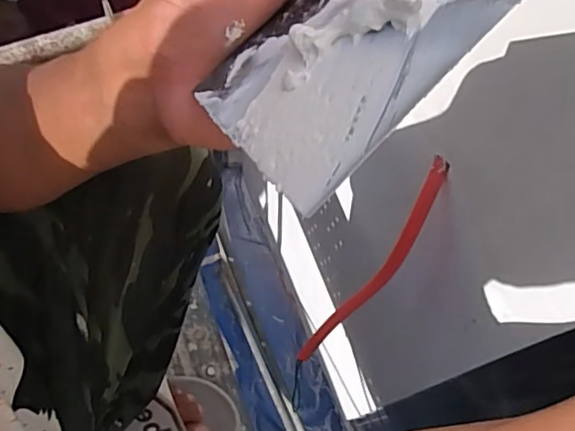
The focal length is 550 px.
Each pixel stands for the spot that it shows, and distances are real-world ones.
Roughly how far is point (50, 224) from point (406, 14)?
11.12 inches

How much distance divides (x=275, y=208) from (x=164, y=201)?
91.36 inches

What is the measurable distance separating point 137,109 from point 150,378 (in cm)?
37.8

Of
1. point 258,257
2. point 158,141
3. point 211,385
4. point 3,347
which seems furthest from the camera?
point 258,257

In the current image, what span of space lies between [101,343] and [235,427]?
30.6 cm

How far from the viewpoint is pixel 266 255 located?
2827mm

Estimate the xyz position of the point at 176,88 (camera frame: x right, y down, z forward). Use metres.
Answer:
(-0.046, -0.051, 0.232)

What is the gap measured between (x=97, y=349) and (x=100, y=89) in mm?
218

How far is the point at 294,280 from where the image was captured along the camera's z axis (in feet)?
8.724

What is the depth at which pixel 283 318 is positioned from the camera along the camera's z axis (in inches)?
107.43

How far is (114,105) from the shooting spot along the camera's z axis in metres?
0.251

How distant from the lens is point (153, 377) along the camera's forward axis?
1.812 feet

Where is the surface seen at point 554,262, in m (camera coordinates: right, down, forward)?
(0.244, 0.045, 0.512)

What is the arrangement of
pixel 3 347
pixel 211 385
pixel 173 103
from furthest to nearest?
pixel 211 385
pixel 3 347
pixel 173 103

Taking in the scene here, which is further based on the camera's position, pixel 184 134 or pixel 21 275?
pixel 21 275

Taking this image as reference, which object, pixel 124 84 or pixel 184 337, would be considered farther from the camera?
pixel 184 337

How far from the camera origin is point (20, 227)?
38.7 centimetres

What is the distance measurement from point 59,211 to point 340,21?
0.252m

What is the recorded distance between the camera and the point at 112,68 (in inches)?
9.52

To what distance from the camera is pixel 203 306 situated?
73.2cm

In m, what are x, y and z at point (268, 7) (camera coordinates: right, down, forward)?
(-0.008, -0.081, 0.229)

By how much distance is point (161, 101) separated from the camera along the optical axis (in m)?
0.237

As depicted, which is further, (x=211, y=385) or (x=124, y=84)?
(x=211, y=385)
